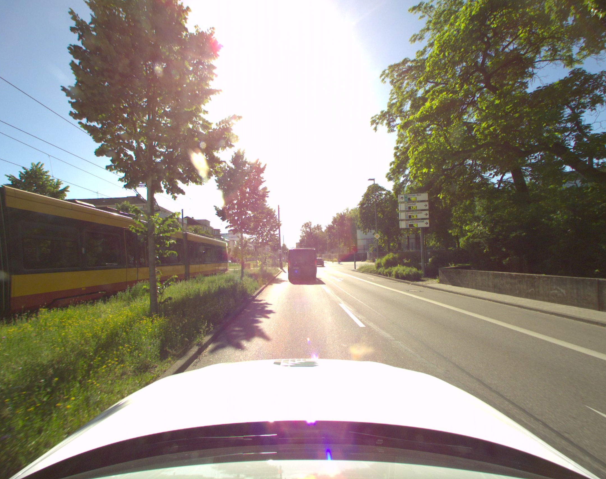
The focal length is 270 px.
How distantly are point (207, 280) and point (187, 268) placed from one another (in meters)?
2.83

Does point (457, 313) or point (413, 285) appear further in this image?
point (413, 285)

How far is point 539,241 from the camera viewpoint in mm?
10632

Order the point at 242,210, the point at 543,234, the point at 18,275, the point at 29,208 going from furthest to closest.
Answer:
the point at 242,210 → the point at 543,234 → the point at 29,208 → the point at 18,275

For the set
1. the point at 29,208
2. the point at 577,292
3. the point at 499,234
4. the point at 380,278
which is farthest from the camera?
the point at 380,278

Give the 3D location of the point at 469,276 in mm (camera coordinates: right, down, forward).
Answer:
(7063, 1611, 11815)

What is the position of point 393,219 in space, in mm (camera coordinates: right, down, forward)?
(8743, -1836, 27101)

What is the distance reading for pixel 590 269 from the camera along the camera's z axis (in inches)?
439

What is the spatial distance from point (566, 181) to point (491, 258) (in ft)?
16.7

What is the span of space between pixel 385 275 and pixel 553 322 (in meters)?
14.5

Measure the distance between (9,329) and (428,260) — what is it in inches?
820

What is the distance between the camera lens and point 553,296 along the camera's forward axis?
805 centimetres

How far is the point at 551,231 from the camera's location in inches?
421

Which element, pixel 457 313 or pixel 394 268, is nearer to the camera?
pixel 457 313

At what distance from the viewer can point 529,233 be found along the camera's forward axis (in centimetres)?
1100

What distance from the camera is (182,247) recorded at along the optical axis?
16451 mm

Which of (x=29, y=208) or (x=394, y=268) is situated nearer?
(x=29, y=208)

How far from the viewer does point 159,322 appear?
483 centimetres

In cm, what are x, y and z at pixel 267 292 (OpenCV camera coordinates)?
(-160, 232, 1168)

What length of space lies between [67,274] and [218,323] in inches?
215

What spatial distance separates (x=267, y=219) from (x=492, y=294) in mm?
18503

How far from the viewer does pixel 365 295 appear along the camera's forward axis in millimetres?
10705

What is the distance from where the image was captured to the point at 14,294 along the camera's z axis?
238 inches
